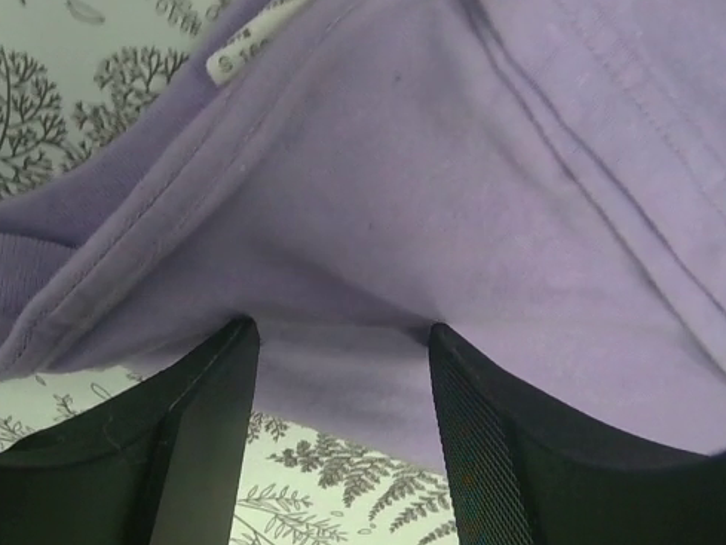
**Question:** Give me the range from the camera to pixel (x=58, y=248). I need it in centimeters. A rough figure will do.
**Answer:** 13 centimeters.

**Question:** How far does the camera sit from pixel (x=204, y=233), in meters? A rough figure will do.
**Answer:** 0.13 meters.

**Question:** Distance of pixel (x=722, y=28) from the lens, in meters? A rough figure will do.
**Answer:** 0.12 meters.

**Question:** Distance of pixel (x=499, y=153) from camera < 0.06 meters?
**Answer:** No.

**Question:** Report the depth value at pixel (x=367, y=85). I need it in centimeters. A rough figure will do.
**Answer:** 12 centimeters.

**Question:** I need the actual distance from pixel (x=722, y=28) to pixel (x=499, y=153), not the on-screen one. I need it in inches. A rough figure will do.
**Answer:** 2 inches.

